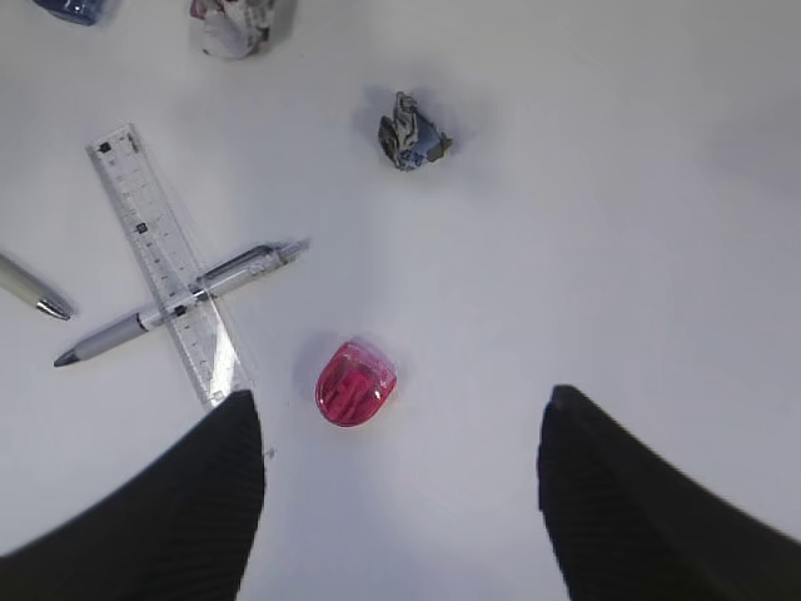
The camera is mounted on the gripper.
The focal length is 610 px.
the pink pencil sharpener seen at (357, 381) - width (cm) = 3.6
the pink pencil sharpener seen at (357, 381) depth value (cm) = 32.7
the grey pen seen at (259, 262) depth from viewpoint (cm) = 33.1
